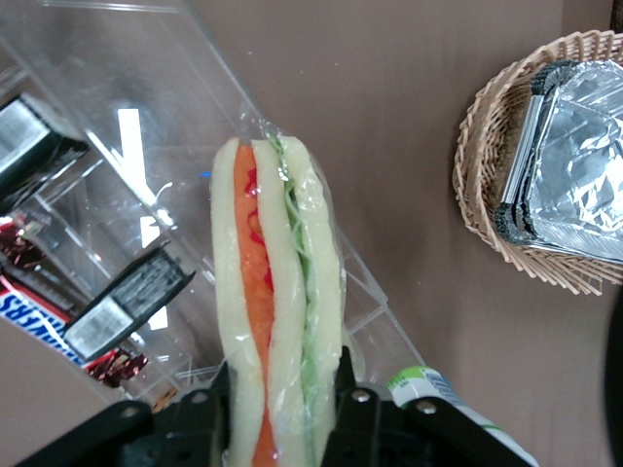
Depth of pixel (544, 369) from the viewer, in centimeters?
Answer: Roughly 46.9 cm.
How much greater is the camera distance to pixel (409, 28) than to pixel (116, 312), in centimeters?
Answer: Depth difference is 14.4 cm.
How far back from the lens is pixel (216, 35), in centimeters?
Answer: 31.6 cm, roughly.
nearer the camera? pixel (63, 316) or pixel (394, 25)
Answer: Pixel (63, 316), I think.
How far is pixel (409, 28) away from pixel (116, 312), in centimeters?
Answer: Roughly 33.9 cm in a straight line.
what is distance between pixel (544, 369) and pixel (63, 316)
Answer in centimeters.
Answer: approx 52.9 cm
If I'm looking through this camera, how far away is pixel (287, 59), in centimeters?
Answer: Roughly 33.1 cm.
